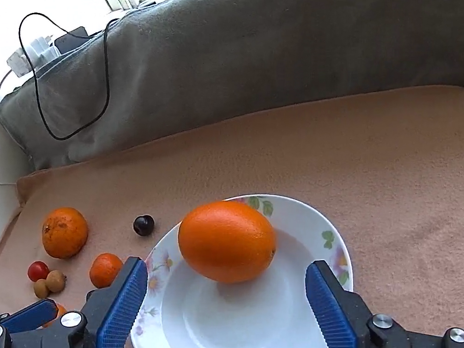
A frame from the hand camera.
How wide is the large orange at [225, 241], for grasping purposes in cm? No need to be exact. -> 7 centimetres.
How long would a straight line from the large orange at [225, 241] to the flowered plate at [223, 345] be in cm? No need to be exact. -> 8 centimetres.
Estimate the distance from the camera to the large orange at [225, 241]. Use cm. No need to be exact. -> 20 centimetres.
